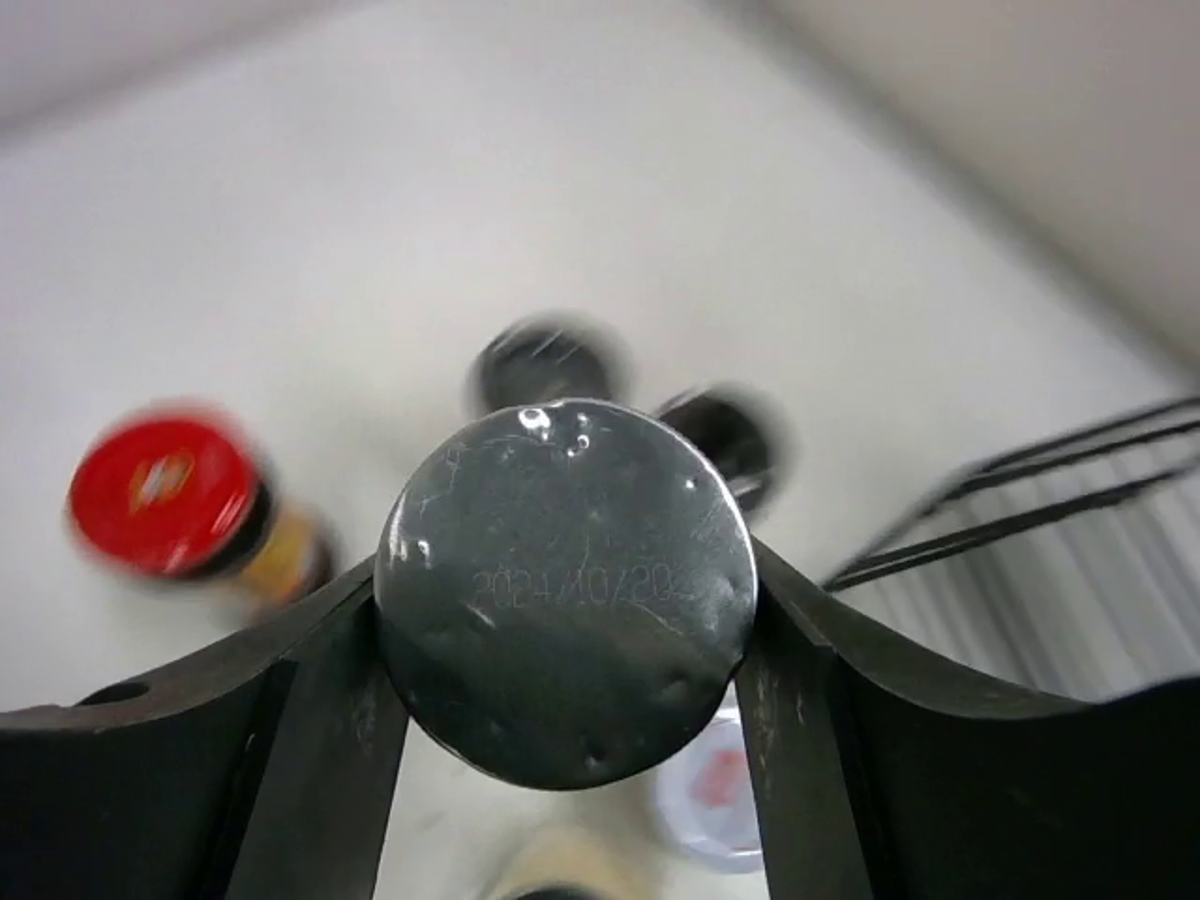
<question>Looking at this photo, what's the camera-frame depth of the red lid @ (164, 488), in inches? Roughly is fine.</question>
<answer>10 in.</answer>
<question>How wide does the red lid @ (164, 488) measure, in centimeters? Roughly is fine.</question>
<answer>6 cm.</answer>
